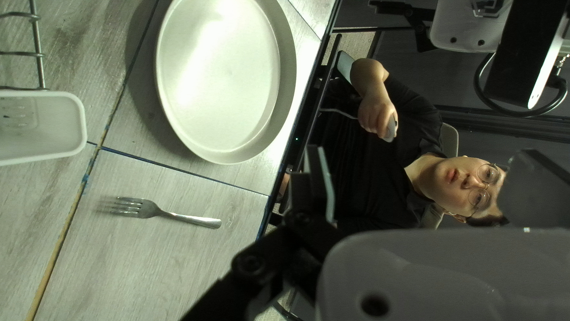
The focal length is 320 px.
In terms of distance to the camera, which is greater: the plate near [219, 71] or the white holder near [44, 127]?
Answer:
the plate
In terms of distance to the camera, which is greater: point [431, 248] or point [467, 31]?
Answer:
point [467, 31]
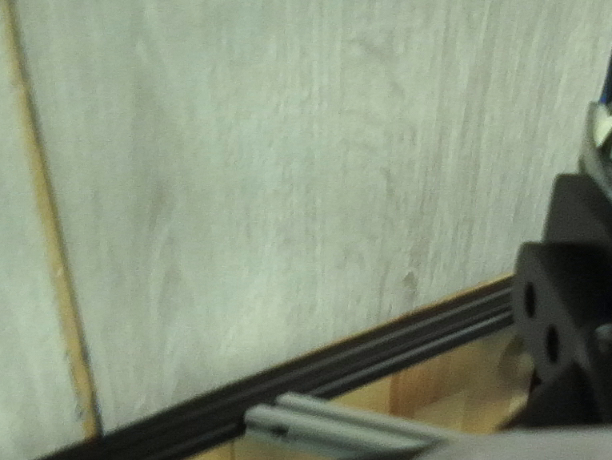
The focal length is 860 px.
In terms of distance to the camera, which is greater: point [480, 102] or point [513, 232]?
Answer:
point [513, 232]
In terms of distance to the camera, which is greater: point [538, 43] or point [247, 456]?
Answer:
point [247, 456]
